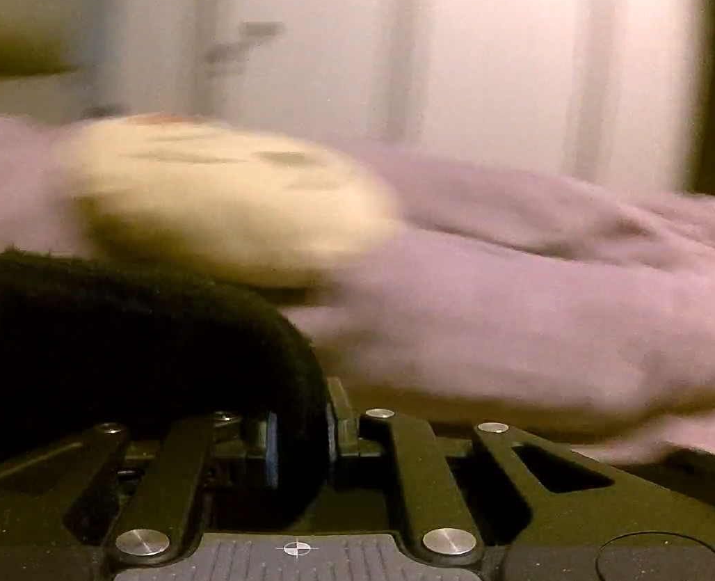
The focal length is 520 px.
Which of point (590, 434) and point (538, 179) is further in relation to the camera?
point (538, 179)

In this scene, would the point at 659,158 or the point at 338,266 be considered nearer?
the point at 338,266

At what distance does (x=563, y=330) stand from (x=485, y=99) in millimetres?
1637

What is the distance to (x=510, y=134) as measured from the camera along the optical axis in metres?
1.922

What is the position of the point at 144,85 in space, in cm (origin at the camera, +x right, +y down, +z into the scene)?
(-88.8, -87.0, 194.6)

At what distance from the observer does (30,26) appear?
1.030 m

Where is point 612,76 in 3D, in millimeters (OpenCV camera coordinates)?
(1056, -834, 1796)

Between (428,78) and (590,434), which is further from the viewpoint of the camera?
(428,78)

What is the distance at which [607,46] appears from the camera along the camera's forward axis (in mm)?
1755

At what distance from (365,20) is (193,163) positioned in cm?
170.0

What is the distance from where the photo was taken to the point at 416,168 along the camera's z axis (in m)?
0.786

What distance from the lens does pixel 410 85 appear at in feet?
6.212

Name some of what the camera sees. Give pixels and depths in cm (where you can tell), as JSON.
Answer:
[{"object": "plush toy", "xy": [225, 196], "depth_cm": 39.3}, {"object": "garment", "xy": [99, 342]}]

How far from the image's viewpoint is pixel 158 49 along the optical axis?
74.48 inches

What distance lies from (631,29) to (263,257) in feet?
6.736

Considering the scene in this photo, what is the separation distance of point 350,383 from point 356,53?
1744mm

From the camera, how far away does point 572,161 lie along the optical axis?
76.10 inches

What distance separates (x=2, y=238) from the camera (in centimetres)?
33.4
